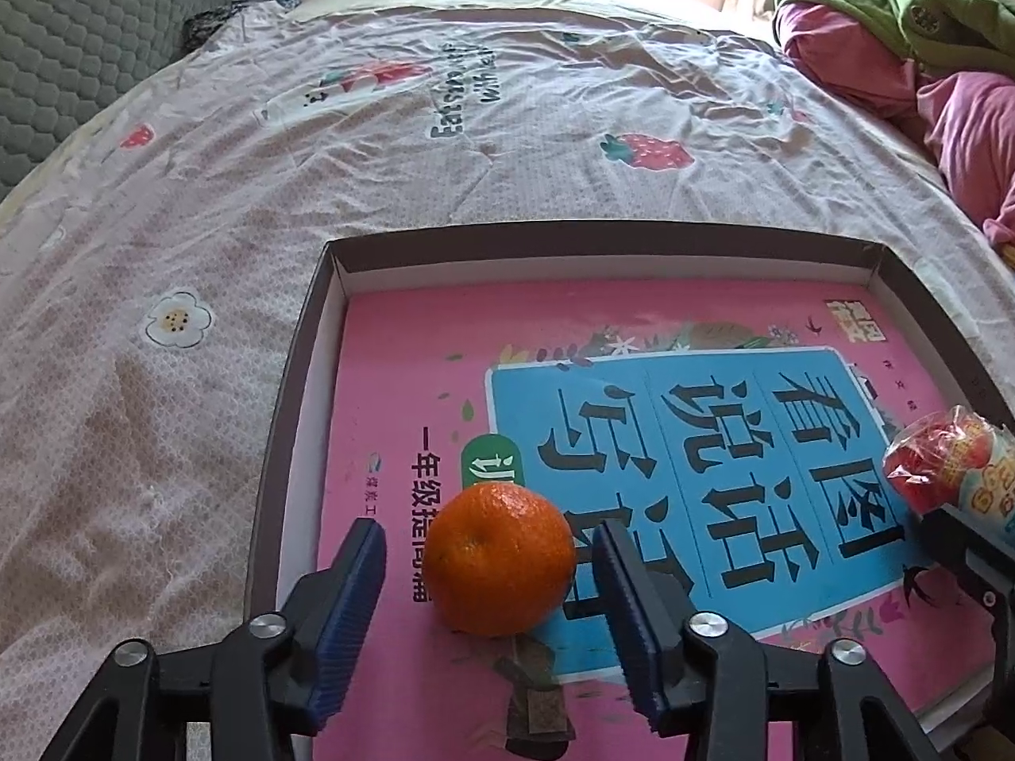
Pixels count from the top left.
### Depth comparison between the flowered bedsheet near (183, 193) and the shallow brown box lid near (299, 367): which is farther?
the flowered bedsheet

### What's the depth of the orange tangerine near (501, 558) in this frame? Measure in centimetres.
11.1 centimetres

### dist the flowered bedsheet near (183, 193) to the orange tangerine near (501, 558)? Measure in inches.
12.3 inches

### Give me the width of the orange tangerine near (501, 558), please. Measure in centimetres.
3.8 centimetres

